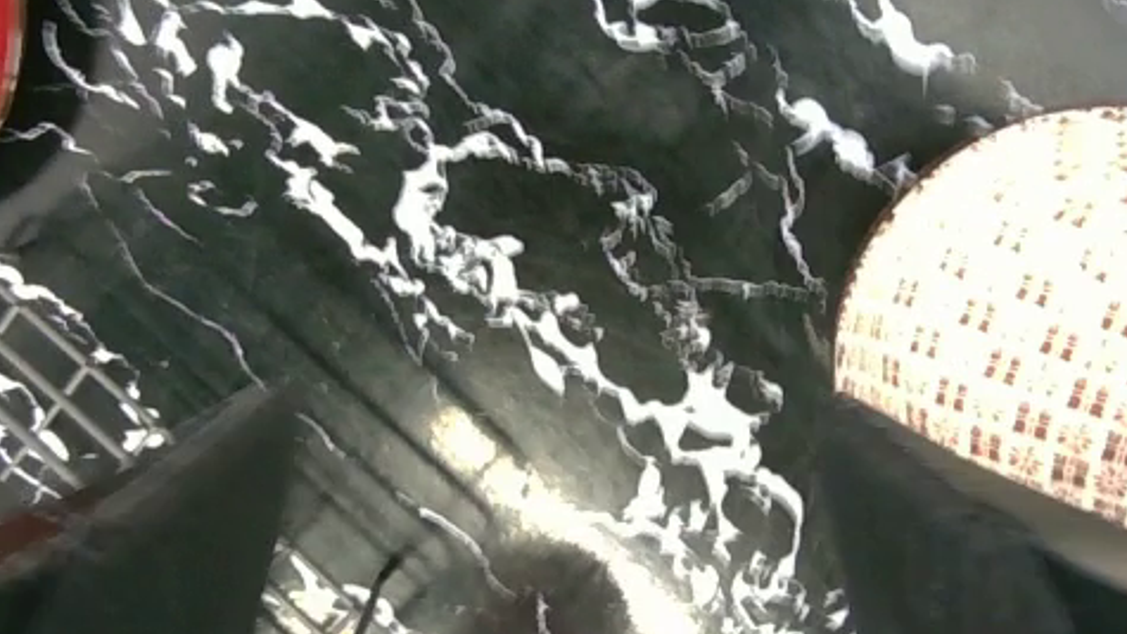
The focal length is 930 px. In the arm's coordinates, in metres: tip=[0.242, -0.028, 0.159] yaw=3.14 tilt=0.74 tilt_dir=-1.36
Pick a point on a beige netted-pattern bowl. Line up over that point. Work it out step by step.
Beige netted-pattern bowl: at (1075, 307)
Spot straight below the gripper: (645, 287)
Error right in the image ≈ 0.123 m
Error up in the image ≈ -0.002 m
Image right, in the arm's axes = (cos(yaw), sin(yaw)) = (cos(3.14), sin(3.14)) = (-1.000, 0.002)
Image up, in the arm's axes = (-sin(yaw), cos(yaw)) = (-0.002, -1.000)
Move = error right × image right + error up × image up = 0.123 × (-1.000, 0.002) + (-0.002) × (-0.002, -1.000) = (-0.123, 0.002) m
Target = tip + move = (0.242, -0.028) + (-0.123, 0.002) = (0.119, -0.026) m
Length of the move = √((-0.123)² + 0.002²) = 0.123 m
Lined up to begin with (within 0.02 m)? 0.123 ≥ 0.02, so no
